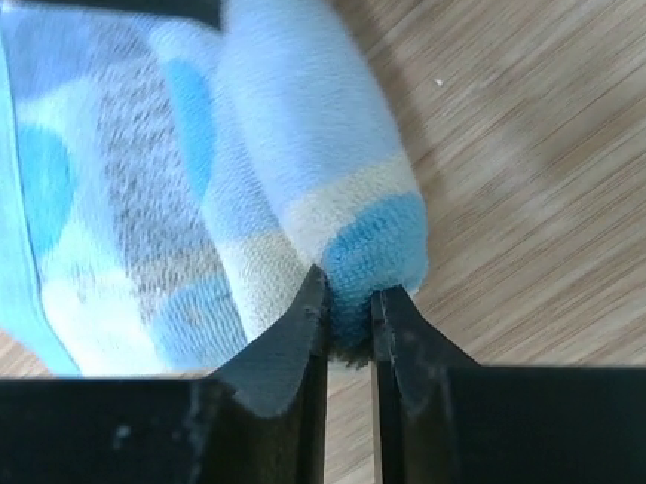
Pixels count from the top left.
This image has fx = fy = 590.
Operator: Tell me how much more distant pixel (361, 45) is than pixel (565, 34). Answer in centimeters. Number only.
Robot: 2.3
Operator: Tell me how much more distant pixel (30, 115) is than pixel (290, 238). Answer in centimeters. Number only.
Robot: 4.5
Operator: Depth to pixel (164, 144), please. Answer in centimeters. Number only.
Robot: 16.5
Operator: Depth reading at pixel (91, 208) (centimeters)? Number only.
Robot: 17.2
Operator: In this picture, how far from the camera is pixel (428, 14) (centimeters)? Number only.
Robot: 15.2
